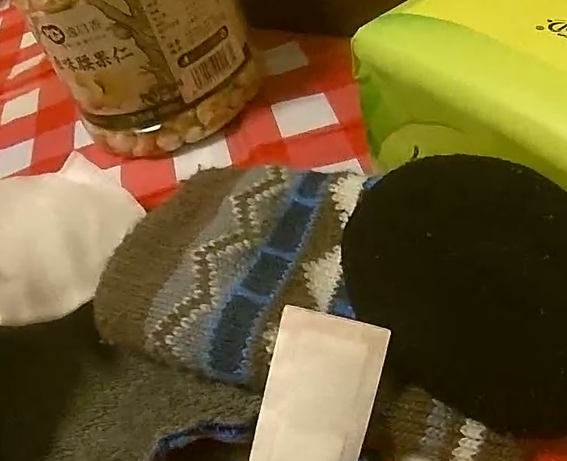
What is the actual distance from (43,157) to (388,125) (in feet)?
0.670

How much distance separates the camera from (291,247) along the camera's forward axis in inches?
7.72

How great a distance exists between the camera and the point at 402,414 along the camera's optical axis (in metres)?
0.156

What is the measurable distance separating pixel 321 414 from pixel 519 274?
6.3 cm

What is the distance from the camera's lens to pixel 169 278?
7.07 inches

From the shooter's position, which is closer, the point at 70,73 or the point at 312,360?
the point at 312,360

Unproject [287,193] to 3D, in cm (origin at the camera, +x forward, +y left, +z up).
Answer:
(21.2, -0.2, 1.3)

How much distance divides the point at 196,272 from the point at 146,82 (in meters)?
0.115

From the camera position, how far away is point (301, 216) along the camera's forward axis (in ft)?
0.673

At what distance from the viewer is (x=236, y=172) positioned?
0.223 meters

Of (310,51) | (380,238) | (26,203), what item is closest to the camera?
(380,238)

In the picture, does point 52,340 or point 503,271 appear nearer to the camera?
point 503,271

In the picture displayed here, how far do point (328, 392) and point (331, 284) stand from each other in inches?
1.85

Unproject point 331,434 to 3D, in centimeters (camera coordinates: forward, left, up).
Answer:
(14.7, -1.3, -5.4)

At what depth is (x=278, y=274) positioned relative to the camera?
0.185 m

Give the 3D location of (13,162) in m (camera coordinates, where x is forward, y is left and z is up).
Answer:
(0.313, 0.155, 0.043)

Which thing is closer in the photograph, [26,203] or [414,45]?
[414,45]

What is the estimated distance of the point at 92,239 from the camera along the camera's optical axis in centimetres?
20.1

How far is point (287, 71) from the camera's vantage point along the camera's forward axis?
30.6 cm

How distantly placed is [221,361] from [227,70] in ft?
0.521

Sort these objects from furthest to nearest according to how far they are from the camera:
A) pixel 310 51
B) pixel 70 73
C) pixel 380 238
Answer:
pixel 310 51 → pixel 70 73 → pixel 380 238

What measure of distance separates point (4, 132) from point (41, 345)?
0.212m

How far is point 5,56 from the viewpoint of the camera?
16.15 inches
